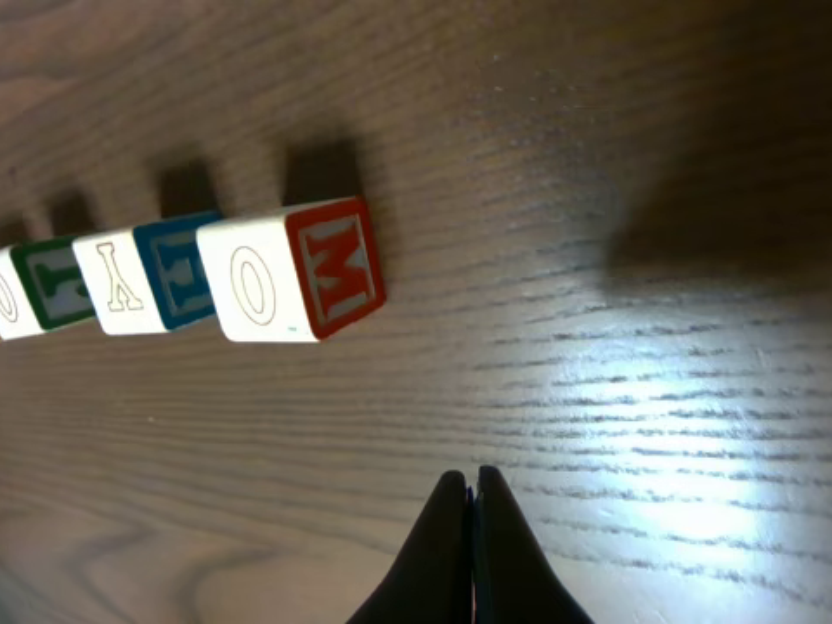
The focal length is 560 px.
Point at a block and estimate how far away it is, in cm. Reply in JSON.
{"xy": [290, 259], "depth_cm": 12.3}
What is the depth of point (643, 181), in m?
0.114
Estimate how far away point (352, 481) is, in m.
0.182
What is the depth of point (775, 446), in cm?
11.8
